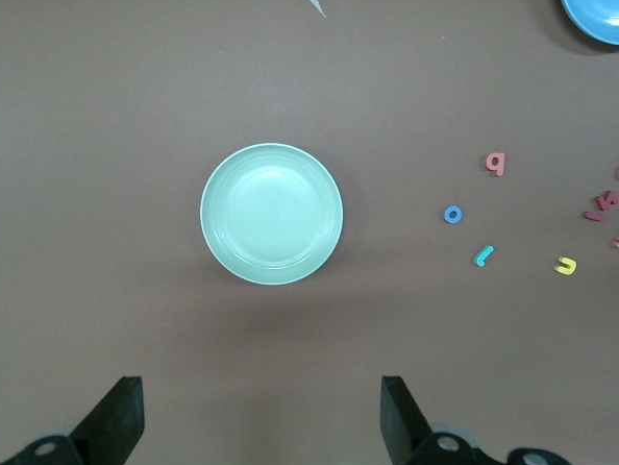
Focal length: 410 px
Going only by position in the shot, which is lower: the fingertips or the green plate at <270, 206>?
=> The fingertips.
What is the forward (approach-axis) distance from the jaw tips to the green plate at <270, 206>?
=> 420 millimetres.
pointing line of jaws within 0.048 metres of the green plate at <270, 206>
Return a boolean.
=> False
